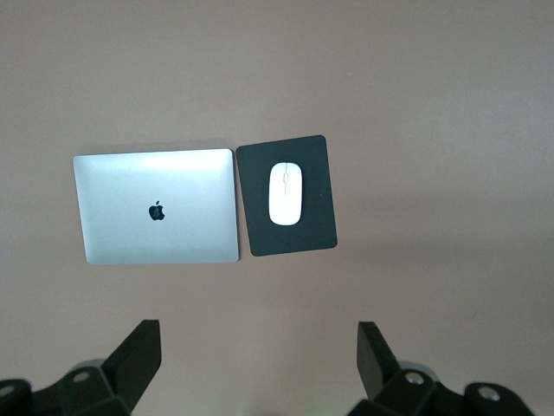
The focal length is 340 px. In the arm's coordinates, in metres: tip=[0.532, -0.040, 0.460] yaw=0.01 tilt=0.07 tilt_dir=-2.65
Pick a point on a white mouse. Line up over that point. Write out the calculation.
White mouse: at (286, 177)
Where the gripper would land: (289, 216)
Gap right in the image ≈ -0.005 m
Gap up in the image ≈ 0.070 m
Image right, in the arm's axes = (cos(yaw), sin(yaw)) = (cos(0.01), sin(0.01)) = (1.000, 0.010)
Image up, in the arm's axes = (-sin(yaw), cos(yaw)) = (-0.010, 1.000)
Move = gap right · image right + gap up · image up = -0.005 · (1.000, 0.010) + 0.070 · (-0.010, 1.000) = (-0.006, 0.070) m
Goal = tip + move = (0.532, -0.040) + (-0.006, 0.070) = (0.526, 0.030) m
Length of the move = √((-0.006)² + 0.070²) = 0.070 m
Lined up before moving (within 0.02 m)? 0.070 ≥ 0.02, so no
